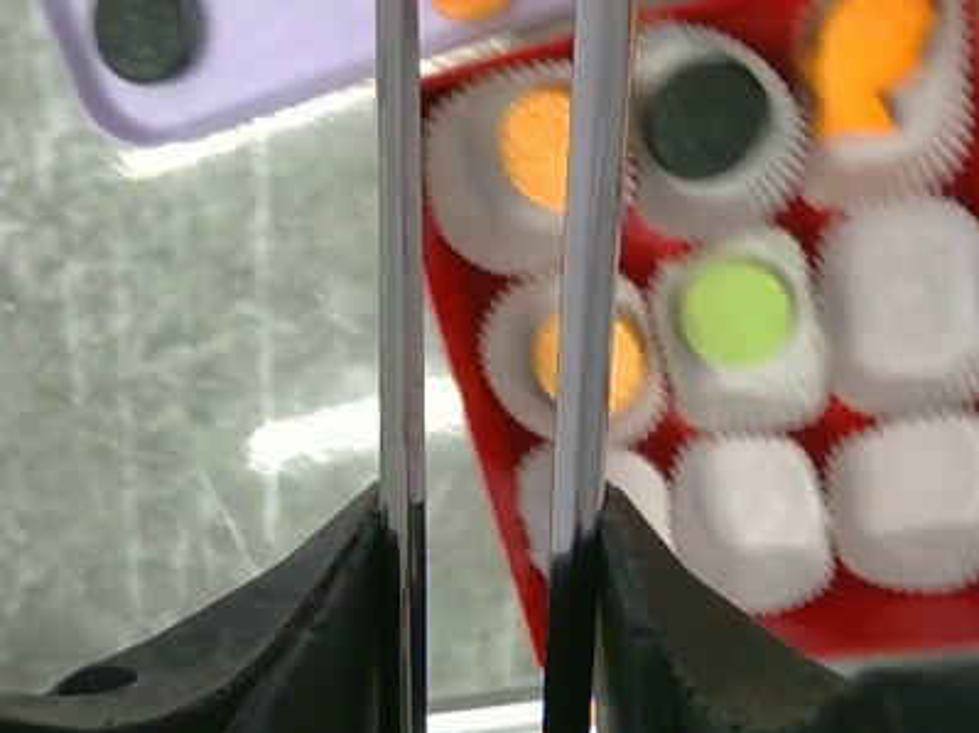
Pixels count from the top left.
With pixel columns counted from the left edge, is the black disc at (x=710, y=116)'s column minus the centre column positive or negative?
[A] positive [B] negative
A
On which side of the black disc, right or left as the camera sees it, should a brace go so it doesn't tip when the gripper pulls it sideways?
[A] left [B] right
A
